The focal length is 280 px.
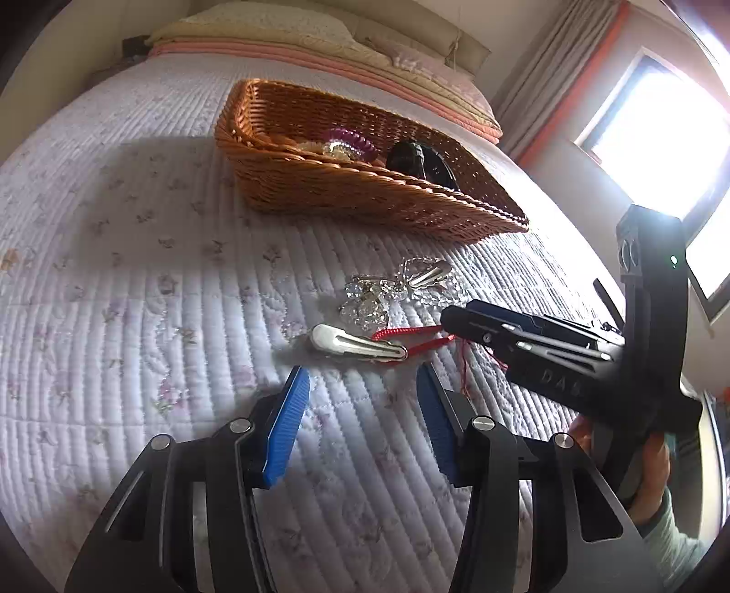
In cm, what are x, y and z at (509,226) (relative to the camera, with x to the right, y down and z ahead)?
(13.0, -6.8, 22.4)

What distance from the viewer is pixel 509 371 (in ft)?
0.366

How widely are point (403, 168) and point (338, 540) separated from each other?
25.8cm

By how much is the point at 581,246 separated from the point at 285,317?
3.241 feet

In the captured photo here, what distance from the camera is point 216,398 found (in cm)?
10.4

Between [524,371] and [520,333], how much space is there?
2.8cm

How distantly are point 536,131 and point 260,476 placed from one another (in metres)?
2.280

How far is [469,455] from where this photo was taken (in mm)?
69

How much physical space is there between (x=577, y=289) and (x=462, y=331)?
1.341 ft

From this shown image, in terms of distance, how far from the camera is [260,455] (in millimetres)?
67

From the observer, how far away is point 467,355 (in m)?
0.183

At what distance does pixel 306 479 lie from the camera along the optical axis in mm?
100

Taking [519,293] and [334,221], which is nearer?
[334,221]

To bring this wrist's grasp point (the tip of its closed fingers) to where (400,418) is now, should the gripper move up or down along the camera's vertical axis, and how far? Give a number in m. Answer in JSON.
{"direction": "down", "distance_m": 0.026}

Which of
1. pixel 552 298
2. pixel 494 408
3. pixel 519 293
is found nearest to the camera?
pixel 494 408

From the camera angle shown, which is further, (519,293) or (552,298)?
(552,298)

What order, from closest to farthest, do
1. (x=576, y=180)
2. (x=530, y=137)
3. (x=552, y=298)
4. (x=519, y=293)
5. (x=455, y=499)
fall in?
(x=455, y=499) < (x=519, y=293) < (x=552, y=298) < (x=576, y=180) < (x=530, y=137)

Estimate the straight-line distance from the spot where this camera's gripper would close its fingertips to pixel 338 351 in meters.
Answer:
0.018

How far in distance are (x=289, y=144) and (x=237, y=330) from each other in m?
0.198

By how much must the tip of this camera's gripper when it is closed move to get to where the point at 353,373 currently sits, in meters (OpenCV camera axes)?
(-0.006, 0.003, 0.012)

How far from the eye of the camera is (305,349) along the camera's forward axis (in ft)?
0.456

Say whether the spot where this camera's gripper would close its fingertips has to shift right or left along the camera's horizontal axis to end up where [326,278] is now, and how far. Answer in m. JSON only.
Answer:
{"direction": "left", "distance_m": 0.024}

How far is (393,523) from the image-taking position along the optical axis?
0.327 ft

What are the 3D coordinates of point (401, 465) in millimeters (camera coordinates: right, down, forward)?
(18, 80, 121)

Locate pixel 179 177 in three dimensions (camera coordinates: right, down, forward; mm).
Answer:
(-146, -98, 169)

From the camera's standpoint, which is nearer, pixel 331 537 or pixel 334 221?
pixel 331 537

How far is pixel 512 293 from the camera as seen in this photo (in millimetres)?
268
